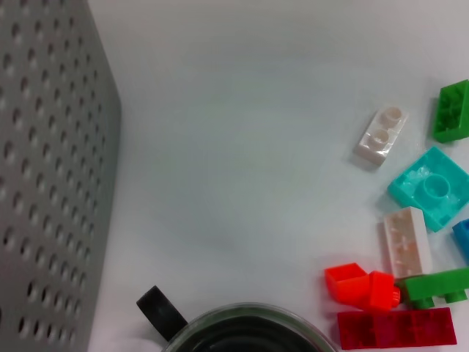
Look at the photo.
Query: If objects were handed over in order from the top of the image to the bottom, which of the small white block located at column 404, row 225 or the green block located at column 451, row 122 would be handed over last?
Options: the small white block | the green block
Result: the small white block
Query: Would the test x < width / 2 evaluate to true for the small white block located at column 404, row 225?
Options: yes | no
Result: no
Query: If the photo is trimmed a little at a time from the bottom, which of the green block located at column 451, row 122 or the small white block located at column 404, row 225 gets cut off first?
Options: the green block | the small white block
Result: the small white block
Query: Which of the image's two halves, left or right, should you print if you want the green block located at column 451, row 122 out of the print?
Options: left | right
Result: left
